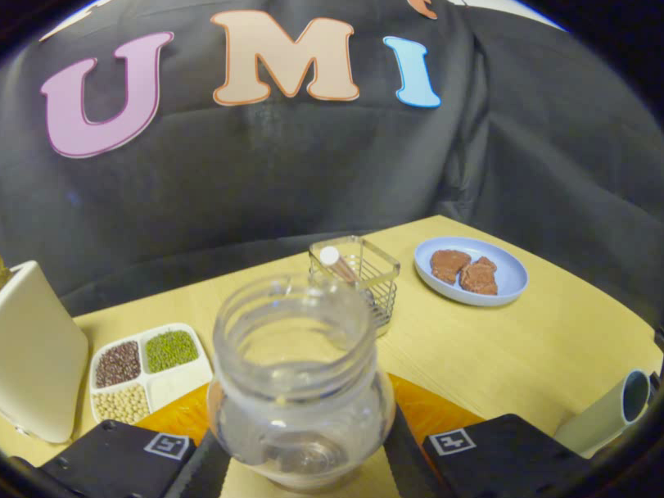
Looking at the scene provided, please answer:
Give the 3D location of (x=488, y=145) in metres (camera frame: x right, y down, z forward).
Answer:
(0.581, -0.452, 0.805)

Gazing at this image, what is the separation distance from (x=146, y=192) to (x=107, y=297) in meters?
0.278

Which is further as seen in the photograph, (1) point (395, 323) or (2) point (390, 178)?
(2) point (390, 178)

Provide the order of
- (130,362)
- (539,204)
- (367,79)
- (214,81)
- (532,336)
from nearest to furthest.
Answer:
(130,362) < (532,336) < (214,81) < (367,79) < (539,204)

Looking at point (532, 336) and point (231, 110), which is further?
point (231, 110)

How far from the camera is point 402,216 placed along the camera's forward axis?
0.717 m

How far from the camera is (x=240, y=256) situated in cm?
55.6

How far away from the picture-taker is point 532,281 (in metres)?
0.393

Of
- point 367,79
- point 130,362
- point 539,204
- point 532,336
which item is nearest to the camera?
point 130,362

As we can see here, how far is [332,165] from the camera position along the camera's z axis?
22.57 inches

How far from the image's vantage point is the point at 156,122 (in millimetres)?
359

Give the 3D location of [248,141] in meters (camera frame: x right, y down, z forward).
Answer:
(-0.156, -0.243, 0.466)

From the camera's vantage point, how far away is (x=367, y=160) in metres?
0.609

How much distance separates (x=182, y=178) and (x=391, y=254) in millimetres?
419

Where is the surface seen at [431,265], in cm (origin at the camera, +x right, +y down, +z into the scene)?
(15.3, 2.7, 39.2)

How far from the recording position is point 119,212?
385mm

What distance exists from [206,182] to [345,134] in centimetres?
32.0

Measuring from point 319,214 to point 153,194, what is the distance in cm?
35.9

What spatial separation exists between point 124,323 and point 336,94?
63.6cm

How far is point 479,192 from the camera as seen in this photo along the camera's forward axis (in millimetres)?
845

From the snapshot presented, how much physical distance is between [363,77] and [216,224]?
521mm

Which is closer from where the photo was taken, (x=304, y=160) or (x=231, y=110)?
(x=231, y=110)

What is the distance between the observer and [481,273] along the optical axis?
1.201 feet
